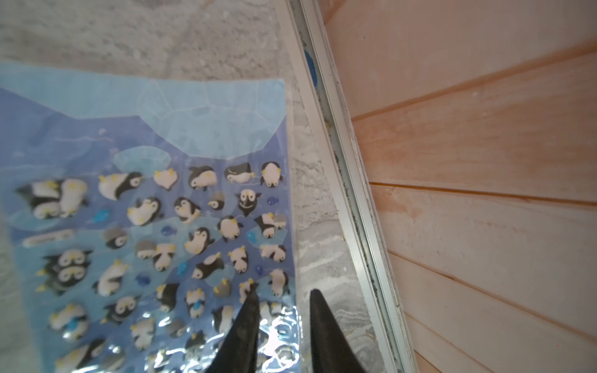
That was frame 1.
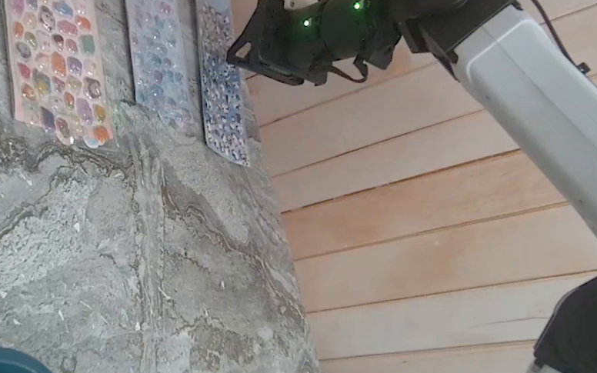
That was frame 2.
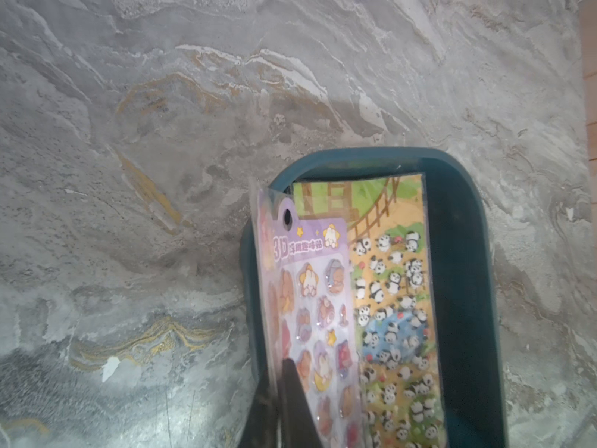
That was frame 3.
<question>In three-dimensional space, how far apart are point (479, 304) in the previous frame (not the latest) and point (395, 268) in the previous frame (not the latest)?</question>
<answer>9.7 cm.</answer>
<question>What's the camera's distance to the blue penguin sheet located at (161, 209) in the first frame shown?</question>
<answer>8.5 cm.</answer>
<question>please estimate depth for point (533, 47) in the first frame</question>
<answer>7.2 cm.</answer>
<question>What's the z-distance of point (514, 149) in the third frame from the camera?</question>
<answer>31.7 cm.</answer>
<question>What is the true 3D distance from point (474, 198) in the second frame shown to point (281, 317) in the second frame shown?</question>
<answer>26.3 cm.</answer>
